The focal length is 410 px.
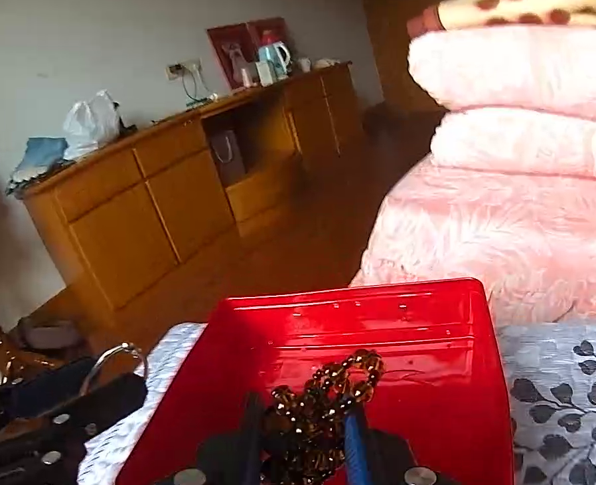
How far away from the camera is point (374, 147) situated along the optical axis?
2.980 meters

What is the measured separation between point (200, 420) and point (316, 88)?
245.4 centimetres

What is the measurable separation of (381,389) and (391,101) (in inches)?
161.65

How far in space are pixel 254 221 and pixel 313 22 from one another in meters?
2.102

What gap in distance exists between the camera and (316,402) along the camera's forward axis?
12.3cm

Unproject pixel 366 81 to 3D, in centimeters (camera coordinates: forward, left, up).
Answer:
(381.4, -66.9, 161.6)

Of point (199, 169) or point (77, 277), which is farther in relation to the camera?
point (199, 169)

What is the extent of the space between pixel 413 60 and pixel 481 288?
0.689 metres

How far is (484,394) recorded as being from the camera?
29.2cm

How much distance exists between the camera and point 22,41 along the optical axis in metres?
1.483

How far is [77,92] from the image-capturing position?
1769mm

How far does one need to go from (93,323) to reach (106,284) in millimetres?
300

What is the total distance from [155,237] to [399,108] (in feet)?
10.319

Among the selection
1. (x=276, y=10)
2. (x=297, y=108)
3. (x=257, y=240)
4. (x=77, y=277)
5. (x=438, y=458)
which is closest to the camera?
(x=438, y=458)

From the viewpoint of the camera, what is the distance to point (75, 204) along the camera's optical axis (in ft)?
4.579

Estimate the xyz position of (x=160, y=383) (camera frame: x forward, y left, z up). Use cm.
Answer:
(41.3, 15.2, -15.1)

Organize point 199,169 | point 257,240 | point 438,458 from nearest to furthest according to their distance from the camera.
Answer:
point 438,458
point 199,169
point 257,240

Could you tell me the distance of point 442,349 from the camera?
0.357 meters

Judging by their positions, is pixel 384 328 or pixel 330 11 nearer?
pixel 384 328

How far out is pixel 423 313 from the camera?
35.4 cm

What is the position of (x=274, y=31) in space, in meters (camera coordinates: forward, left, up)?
(2.755, 0.176, 1.579)

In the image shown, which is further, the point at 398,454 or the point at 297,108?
the point at 297,108

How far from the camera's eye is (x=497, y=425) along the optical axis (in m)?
0.224
